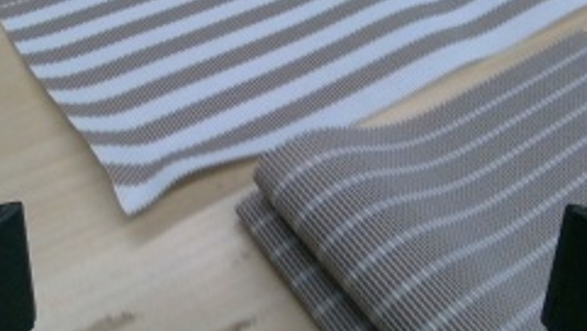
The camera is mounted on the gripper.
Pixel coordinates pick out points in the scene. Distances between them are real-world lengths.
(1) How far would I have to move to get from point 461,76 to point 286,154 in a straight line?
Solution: 13.1 centimetres
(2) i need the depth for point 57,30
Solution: 26.4 centimetres
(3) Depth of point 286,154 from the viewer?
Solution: 18.7 centimetres
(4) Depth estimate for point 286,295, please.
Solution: 18.9 centimetres
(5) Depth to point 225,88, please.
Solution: 25.2 centimetres
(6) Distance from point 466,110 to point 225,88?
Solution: 11.4 centimetres
